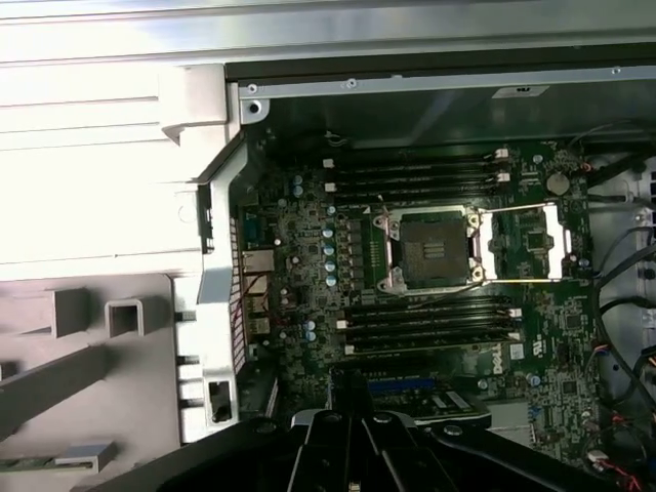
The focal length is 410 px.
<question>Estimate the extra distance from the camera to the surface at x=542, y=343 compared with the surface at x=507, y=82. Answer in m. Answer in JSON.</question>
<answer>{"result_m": 0.153}</answer>
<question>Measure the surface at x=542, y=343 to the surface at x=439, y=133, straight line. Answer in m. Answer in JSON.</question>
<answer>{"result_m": 0.208}</answer>
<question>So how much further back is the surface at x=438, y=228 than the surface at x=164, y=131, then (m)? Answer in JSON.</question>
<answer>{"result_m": 0.147}</answer>
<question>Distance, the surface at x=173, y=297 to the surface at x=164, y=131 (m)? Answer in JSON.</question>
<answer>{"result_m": 0.194}</answer>
